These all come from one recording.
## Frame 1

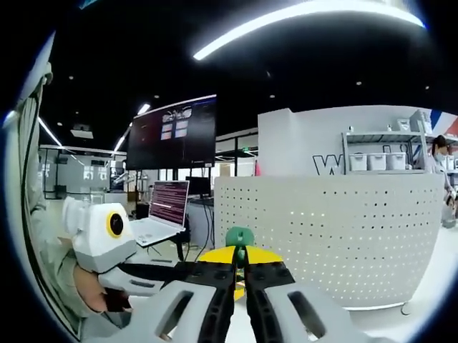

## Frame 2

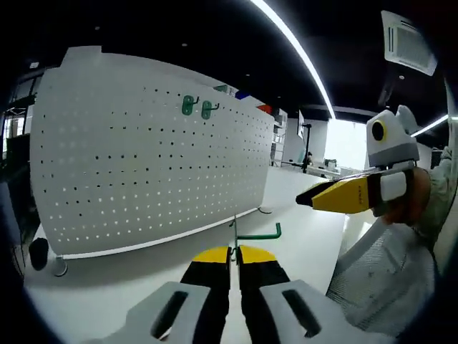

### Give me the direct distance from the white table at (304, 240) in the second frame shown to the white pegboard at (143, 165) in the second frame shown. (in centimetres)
45.9cm

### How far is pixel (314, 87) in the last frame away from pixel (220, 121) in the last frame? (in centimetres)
407.0cm

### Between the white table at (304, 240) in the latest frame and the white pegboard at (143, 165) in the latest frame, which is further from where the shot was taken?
The white table

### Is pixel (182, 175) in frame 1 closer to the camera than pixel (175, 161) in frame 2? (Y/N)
N

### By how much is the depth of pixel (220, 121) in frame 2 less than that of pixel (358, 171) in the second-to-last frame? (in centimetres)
121.6cm

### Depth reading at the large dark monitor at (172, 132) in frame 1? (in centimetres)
67.7cm

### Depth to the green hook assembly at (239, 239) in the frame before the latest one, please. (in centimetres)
12.6cm

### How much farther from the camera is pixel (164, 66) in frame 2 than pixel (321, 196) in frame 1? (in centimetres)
186.3cm

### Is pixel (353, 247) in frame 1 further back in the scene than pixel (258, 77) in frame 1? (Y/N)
N

